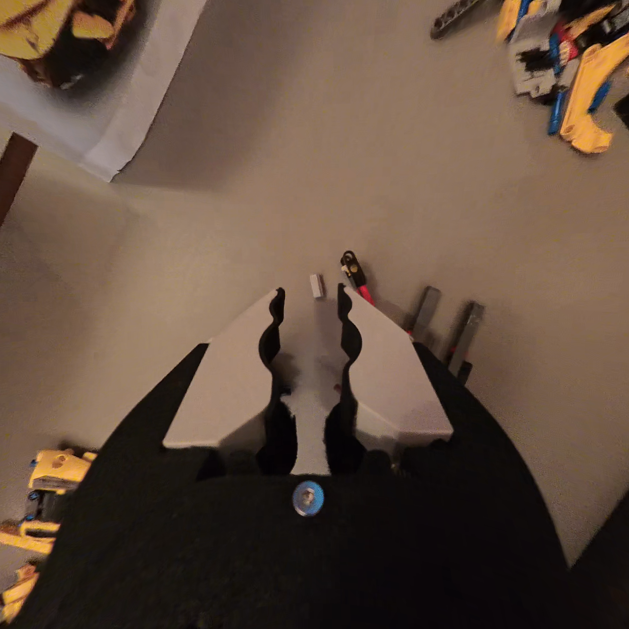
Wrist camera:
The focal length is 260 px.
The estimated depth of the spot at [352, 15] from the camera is 17.9 centimetres.
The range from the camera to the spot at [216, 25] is 18.2 centimetres.
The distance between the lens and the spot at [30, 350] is 20.1 centimetres.
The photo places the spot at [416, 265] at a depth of 18.9 centimetres.
